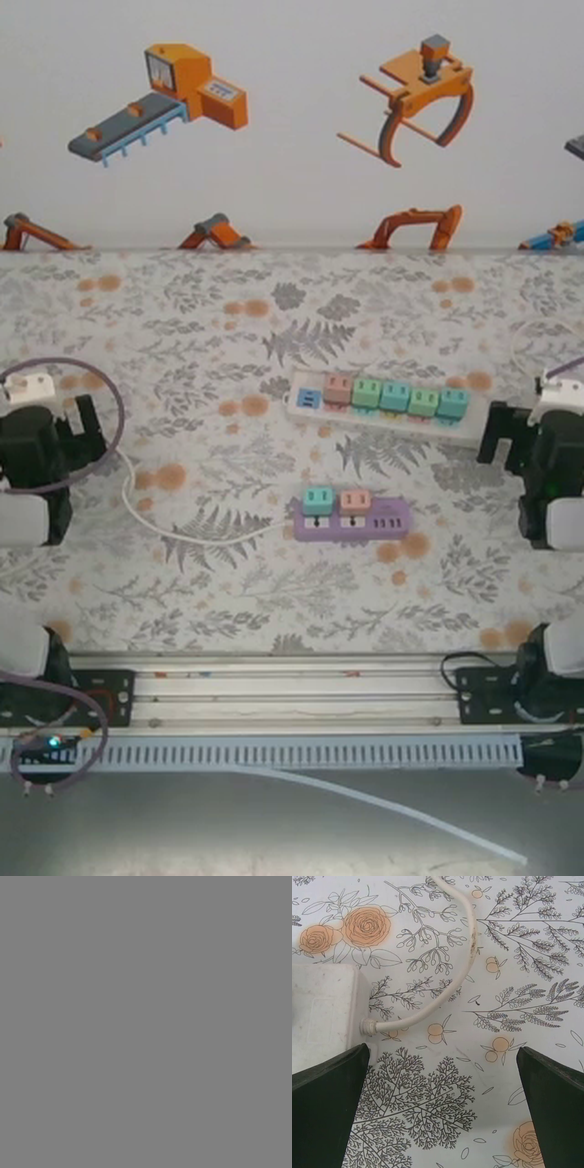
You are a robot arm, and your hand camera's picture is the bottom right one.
How far left or right of the fingertips is the white power strip at (310, 1016)?
Answer: left 79 millimeters
How far away along the pointing direction is the white power strip at (310, 1016) from the gripper fingertips?
Answer: 13 millimeters
